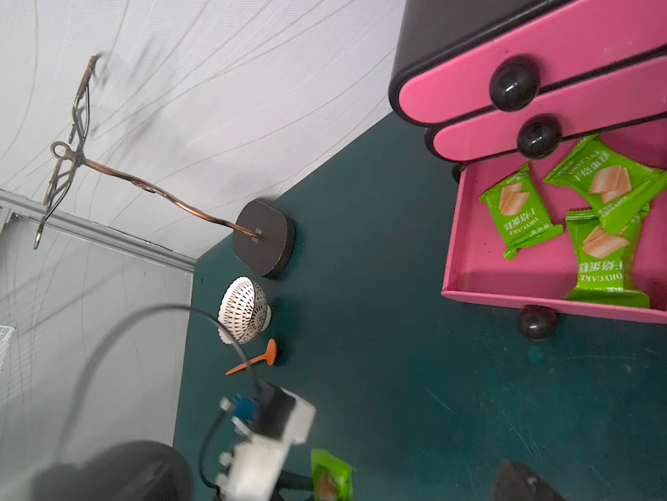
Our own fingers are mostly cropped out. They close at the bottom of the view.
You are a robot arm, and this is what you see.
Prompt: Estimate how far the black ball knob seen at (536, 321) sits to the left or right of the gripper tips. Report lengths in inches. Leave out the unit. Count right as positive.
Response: +7.0

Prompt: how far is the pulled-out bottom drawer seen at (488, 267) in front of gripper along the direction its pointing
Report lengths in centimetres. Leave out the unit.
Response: 26.7

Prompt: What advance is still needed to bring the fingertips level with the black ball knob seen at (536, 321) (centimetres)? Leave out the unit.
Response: 18.9

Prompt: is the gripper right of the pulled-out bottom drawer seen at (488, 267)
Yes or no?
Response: no

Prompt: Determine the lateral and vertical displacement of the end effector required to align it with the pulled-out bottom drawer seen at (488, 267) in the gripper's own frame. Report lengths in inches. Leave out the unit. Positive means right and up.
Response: (+6.5, -1.8)

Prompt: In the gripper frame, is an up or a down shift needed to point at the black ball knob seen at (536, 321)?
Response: down

